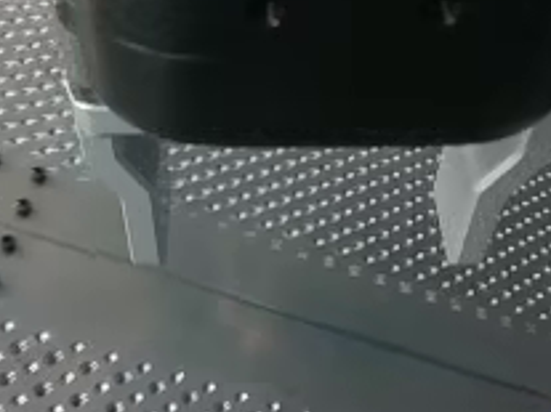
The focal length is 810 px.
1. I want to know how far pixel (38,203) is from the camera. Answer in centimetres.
The distance from the camera to pixel (38,203) is 50.7 centimetres.
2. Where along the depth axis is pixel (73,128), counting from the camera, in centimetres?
The range from the camera to pixel (73,128) is 56.1 centimetres.
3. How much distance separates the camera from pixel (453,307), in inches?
Pixel (453,307) has a depth from the camera of 22.9 inches.
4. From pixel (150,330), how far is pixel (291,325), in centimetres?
Measured in 3D, the distance from pixel (150,330) to pixel (291,325) is 9.4 centimetres.
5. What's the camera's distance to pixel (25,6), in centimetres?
In this image, the depth of pixel (25,6) is roughly 62.7 centimetres.
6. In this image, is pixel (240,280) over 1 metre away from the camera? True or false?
False
